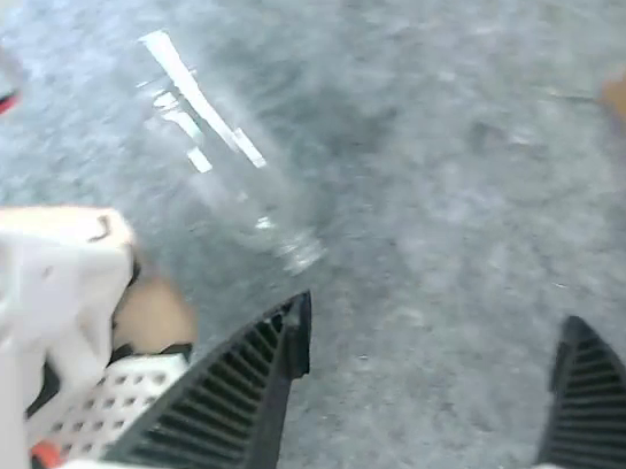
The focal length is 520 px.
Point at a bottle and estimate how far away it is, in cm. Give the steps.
Position in the image: (237, 171)
Opposite edges: (135, 44), (314, 262)
Size in the image = sqrt((314 - 135)^2 + (262 - 44)^2) = 282 px
Real size ≈ 13.3 cm
Distance = focal length * real size / size in the image = 520 * 13.3 / 282 = 24.5 cm
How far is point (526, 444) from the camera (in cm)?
23.3
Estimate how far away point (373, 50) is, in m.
0.242
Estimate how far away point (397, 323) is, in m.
0.237
